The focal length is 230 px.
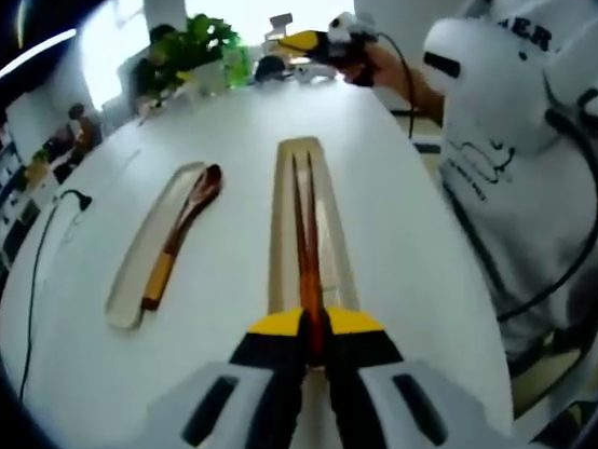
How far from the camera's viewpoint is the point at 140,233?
0.220 m

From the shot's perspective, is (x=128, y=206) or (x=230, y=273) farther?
(x=128, y=206)

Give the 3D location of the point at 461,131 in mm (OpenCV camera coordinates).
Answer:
(165, -94, 172)

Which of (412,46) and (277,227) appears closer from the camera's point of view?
(277,227)

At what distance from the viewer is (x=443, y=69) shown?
0.137 m

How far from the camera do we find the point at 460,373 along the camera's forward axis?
0.292ft

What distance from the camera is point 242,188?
24.8cm

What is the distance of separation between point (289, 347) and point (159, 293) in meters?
0.143

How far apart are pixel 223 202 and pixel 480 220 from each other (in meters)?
0.265

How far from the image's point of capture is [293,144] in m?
0.295

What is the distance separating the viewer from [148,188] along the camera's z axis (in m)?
0.293

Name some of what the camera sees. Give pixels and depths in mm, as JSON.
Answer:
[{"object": "white table", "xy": [396, 223], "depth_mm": 179}]

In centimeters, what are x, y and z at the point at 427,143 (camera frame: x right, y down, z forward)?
(26.9, -16.9, 39.5)

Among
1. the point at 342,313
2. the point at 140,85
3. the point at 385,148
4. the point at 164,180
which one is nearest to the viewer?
the point at 342,313

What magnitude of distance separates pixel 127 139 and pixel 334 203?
0.781 m

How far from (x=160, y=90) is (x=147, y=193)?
2.503 ft

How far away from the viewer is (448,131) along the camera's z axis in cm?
20.0

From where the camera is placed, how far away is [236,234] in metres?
0.200
